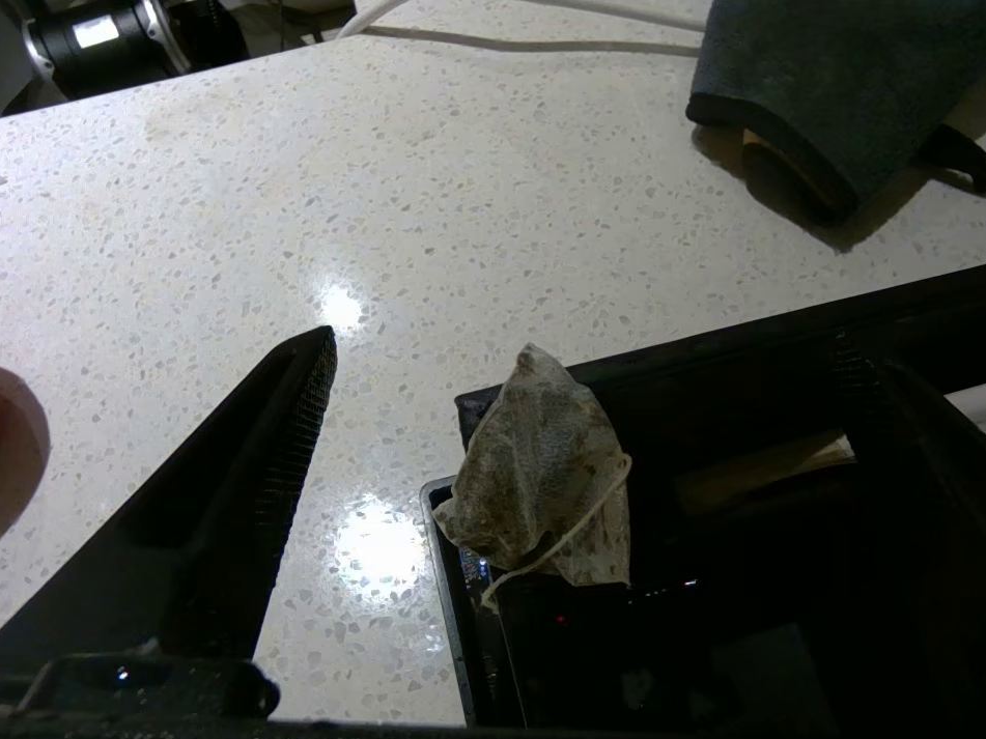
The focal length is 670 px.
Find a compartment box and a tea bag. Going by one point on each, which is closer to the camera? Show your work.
Compartment box: pixel (799, 342), depth ≈ 15.1 cm
Tea bag: pixel (539, 472), depth ≈ 12.7 cm
Compare the depths: 12.7 < 15.1
Closer: tea bag
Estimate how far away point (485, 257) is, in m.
0.271
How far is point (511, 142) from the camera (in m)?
0.297
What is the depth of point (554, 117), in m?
0.303
